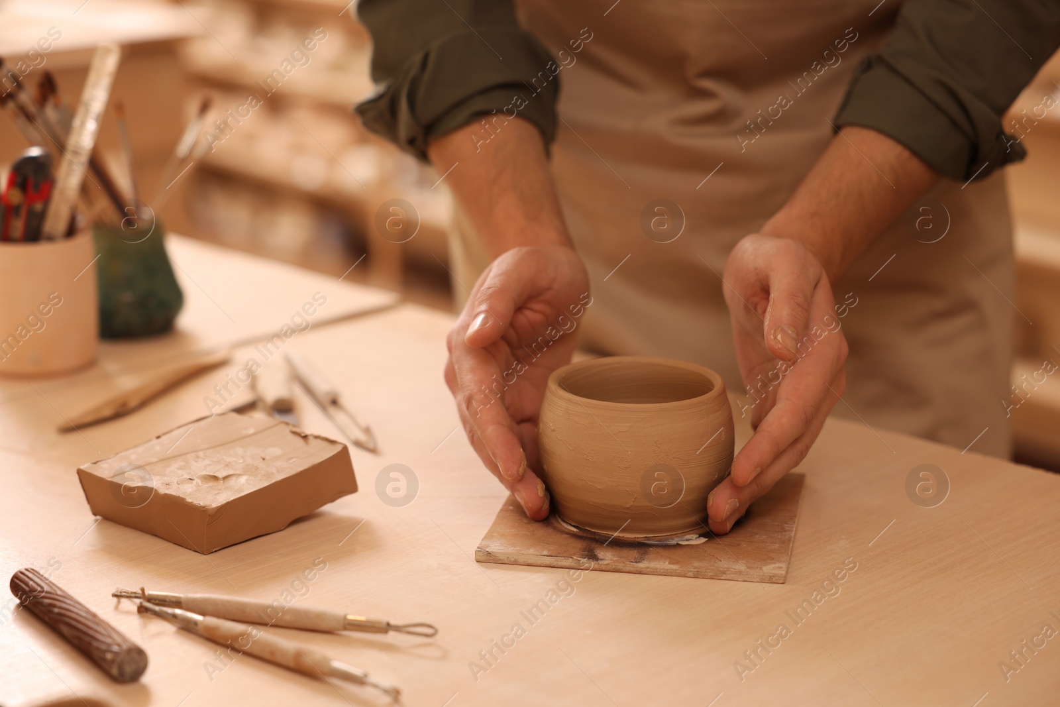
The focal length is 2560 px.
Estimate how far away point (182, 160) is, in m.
1.710
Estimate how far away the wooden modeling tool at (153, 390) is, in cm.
157.2
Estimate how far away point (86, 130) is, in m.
1.602
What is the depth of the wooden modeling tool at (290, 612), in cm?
130.0
